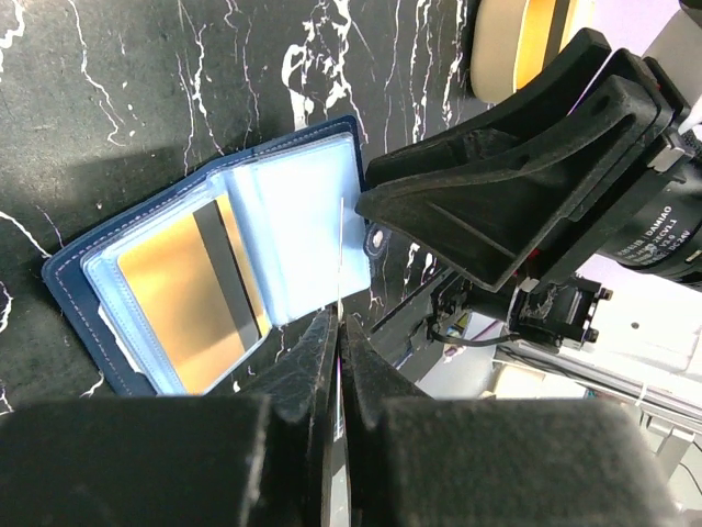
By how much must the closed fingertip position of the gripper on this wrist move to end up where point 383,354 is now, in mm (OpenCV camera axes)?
(39, 63, 252)

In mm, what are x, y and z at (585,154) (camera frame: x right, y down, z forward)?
(93, -43, 163)

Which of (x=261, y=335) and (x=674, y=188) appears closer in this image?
(x=674, y=188)

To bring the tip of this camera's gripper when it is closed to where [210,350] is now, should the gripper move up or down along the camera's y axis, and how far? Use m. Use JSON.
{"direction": "down", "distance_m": 0.021}

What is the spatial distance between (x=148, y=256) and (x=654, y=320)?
464 mm

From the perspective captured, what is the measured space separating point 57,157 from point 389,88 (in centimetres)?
21.2

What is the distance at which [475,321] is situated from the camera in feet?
1.89

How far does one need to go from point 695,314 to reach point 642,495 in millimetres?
502

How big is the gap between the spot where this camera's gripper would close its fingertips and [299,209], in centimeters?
7.6

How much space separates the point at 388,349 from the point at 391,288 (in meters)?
0.07

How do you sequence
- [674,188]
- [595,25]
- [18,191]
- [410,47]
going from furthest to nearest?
[595,25]
[410,47]
[674,188]
[18,191]

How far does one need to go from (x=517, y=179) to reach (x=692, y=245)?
0.08m

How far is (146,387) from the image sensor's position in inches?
7.27

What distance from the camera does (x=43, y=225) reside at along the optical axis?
0.470 feet

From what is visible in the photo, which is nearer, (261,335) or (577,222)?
(577,222)

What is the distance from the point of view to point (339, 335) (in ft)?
0.41

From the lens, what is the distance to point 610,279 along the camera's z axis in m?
0.46

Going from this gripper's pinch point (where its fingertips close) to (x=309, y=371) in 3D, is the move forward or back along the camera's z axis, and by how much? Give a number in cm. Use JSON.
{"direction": "back", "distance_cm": 5.7}

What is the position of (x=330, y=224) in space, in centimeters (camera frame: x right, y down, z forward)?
(-0.6, -2.1, 21.8)

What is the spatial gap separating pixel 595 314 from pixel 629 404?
0.43 m

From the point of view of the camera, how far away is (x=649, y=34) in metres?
0.56

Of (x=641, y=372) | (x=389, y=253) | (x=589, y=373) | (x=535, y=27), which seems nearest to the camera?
(x=389, y=253)

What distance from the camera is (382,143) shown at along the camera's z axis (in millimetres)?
300

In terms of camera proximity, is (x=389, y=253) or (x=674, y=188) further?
(x=389, y=253)

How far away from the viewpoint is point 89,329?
0.16 meters

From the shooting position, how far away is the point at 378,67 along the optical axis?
272mm

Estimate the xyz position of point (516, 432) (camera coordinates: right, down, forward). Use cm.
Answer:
(1.3, 1.3, 3.2)
